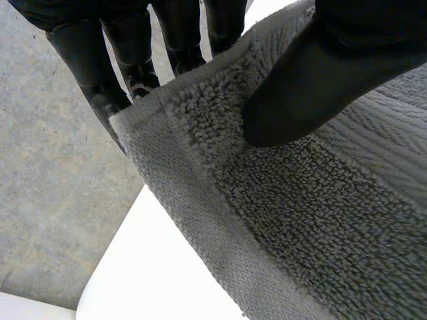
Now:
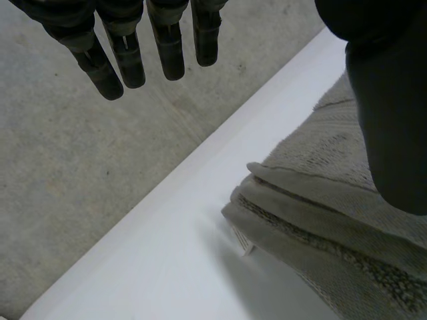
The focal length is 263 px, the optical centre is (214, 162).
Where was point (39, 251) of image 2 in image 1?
[74, 233]
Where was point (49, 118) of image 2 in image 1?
[40, 87]
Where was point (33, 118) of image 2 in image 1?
[22, 91]
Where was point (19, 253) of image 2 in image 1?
[54, 240]
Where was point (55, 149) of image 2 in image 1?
[57, 120]
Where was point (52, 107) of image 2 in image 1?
[40, 75]
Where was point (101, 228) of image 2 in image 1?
[130, 193]
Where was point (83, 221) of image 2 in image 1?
[109, 190]
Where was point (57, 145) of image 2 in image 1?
[58, 116]
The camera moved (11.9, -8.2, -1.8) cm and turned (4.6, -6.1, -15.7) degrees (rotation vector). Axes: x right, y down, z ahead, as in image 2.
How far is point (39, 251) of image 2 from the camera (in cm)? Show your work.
In image 1: (74, 233)
Lens distortion: small
Without the rotation = (74, 233) rotated by (-4.6, 6.1, 15.7) degrees = (90, 216)
Parallax in x = 90 - 39 = 51 px
Pixels from centre = 90 - 214 = -124 px
Depth = (focal length · move right - pixels from centre · move ahead) / parallax = (263 · 11.9 - (-124) · (-1.8)) / 51 = (3129.7 - 223.2) / 51 = 2906.5 / 51 = 57.0 cm
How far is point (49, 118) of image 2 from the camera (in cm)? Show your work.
In image 1: (40, 87)
Lens distortion: small
Without the rotation = (40, 87) rotated by (-4.6, 6.1, 15.7) degrees = (102, 76)
Parallax in x = 102 - 49 = 53 px
Pixels from centre = 102 - 214 = -112 px
Depth = (focal length · move right - pixels from centre · move ahead) / parallax = (263 · 11.9 - (-112) · (-1.8)) / 53 = (3129.7 - 201.6) / 53 = 2928.1 / 53 = 55.2 cm
